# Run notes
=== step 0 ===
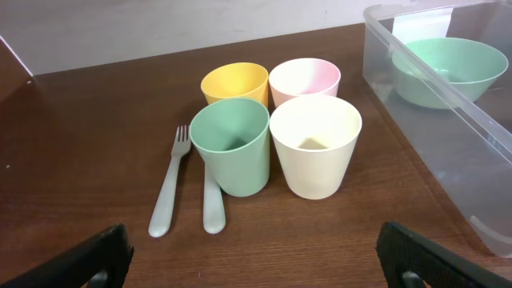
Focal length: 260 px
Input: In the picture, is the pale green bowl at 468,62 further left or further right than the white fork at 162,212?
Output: Right.
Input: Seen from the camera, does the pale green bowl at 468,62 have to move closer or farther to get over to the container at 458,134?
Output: Closer.
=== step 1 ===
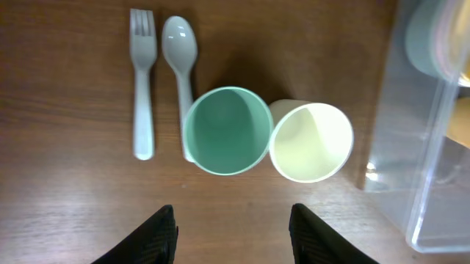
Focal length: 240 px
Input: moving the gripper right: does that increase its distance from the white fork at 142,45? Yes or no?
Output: Yes.
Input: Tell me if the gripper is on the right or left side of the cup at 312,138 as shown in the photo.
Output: Left.
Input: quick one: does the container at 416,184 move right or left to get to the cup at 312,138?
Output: Left.
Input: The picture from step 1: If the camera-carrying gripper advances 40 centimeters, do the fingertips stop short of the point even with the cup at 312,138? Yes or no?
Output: No.
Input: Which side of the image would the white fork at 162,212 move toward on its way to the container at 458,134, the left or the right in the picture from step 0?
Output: Right.
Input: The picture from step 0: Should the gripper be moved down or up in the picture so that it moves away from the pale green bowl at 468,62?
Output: Down.
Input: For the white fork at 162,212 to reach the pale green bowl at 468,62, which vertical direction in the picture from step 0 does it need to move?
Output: Up.
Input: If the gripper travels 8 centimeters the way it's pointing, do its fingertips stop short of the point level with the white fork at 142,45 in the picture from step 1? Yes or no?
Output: Yes.
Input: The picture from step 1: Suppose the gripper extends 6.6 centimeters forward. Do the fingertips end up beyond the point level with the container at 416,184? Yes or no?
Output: No.
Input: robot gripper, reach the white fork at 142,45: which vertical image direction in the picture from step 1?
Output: Up.
